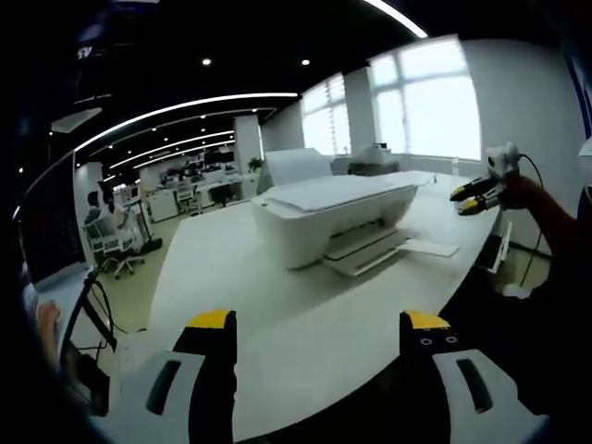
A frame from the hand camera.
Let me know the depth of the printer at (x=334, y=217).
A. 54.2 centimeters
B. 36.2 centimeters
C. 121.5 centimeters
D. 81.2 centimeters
B.
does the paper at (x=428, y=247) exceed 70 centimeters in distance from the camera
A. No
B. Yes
A.
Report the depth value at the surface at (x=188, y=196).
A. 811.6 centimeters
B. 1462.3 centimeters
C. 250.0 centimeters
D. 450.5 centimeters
D.
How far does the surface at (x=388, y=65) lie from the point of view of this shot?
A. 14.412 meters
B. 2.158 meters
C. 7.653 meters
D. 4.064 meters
B.
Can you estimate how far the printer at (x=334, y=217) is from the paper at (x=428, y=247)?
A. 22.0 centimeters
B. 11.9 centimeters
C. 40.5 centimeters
A.
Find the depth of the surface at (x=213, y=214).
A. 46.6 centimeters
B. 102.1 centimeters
B.
